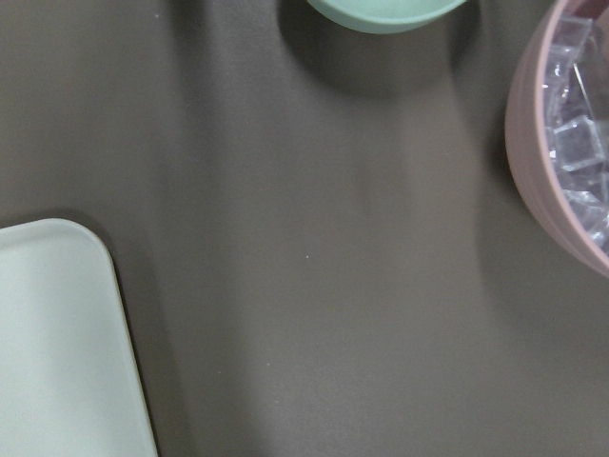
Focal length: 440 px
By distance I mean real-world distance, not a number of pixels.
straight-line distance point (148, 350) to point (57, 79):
18.6 centimetres
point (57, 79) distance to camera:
28.4 centimetres
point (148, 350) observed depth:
28.7 centimetres
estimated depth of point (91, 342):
28.5 centimetres
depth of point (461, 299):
29.8 centimetres
